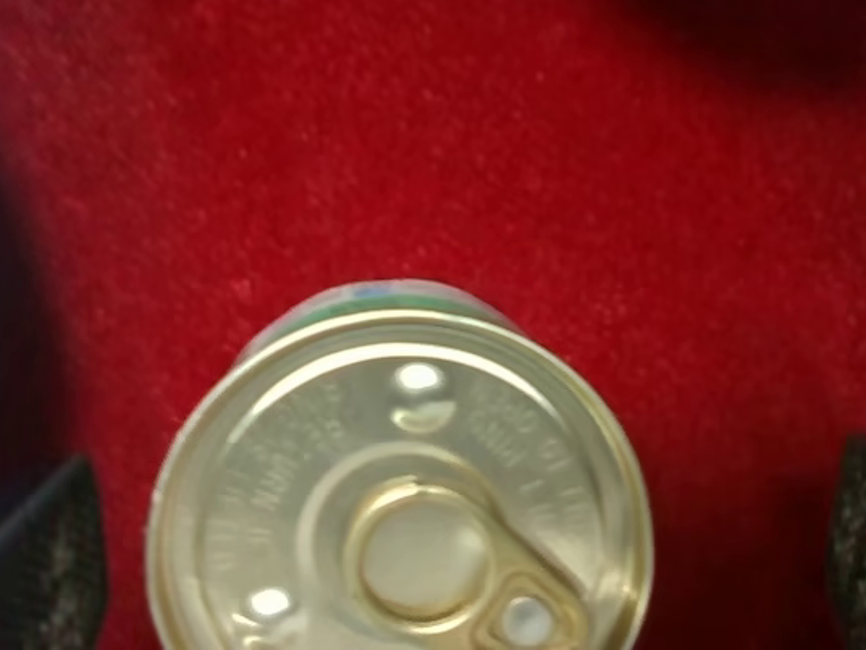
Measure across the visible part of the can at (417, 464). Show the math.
Actual size ~ 6.2 cm
Edge pixels: (163, 464), (637, 464)
Size in pixels = 637 - 163 = 474 px
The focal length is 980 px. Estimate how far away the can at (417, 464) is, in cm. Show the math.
Distance from the camera = focal length * actual size / size in pixels = 980 * 6.2 / 474 = 12.8 cm
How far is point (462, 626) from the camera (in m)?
0.133
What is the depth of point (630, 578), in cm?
13.5
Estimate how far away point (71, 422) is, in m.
0.160
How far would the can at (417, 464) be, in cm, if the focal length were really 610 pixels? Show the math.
Distance from the camera = focal length * actual size / size in pixels = 610 * 6.2 / 474 = 8.0 cm
